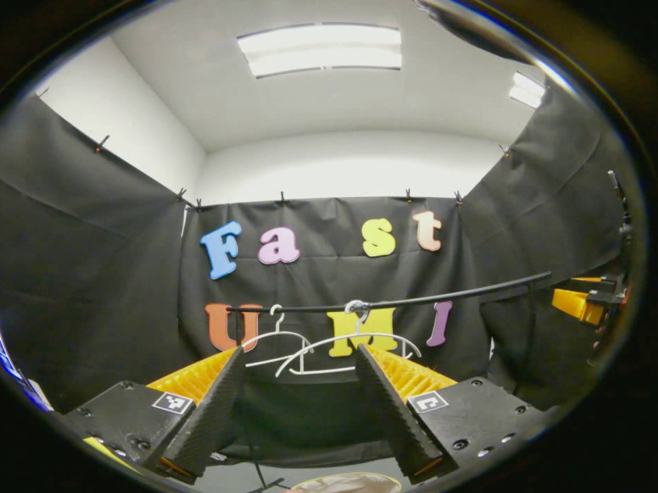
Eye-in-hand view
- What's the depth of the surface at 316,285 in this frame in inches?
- 41.2 inches.
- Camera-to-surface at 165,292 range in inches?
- 33.4 inches.
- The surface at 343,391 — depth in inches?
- 32.3 inches.
